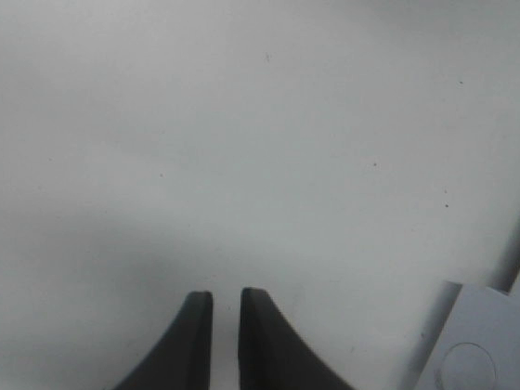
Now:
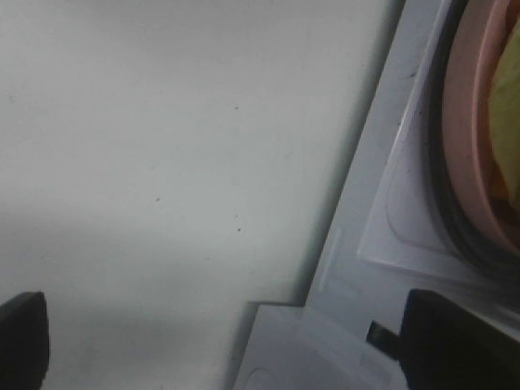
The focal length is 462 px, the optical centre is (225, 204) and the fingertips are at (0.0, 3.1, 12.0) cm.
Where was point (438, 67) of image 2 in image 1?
out of view
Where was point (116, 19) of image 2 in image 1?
out of view
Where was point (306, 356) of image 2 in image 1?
out of view
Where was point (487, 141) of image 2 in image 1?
out of view
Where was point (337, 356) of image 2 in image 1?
out of view
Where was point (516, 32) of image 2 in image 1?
out of view
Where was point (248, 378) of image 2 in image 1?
[449, 352]
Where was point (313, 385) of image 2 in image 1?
out of view
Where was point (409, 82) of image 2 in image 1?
out of view
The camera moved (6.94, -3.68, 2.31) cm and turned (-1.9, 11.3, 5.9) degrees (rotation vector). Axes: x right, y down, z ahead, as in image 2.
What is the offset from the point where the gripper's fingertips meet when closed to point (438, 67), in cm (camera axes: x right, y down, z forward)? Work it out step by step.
In image 1: out of view, so can't triangulate
Depth by eye ~ 26.4 cm
Right of the camera ~ 12.0 cm
Down from the camera ~ -7.7 cm
Offset = (right, down, depth) - fingertips = (12.0, -7.7, 26.4) - (0.0, 3.1, 12.0) = (12.0, -10.8, 14.4) cm
Between the fingers? no
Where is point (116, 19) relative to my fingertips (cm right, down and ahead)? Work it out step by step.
In image 1: out of view, so can't triangulate
Depth by eye ~ 23.3 cm
Right of the camera = (x - centre x) * depth / focal length = (116 - 225) * 23.3 / 462 = -5.5 cm
Down from the camera = (y - centre y) * depth / focal length = (19 - 204) * 23.3 / 462 = -9.3 cm
Offset = (right, down, depth) - fingertips = (-5.5, -9.3, 23.3) - (0.0, 3.1, 12.0) = (-5.5, -12.4, 11.3) cm
Between the fingers? no
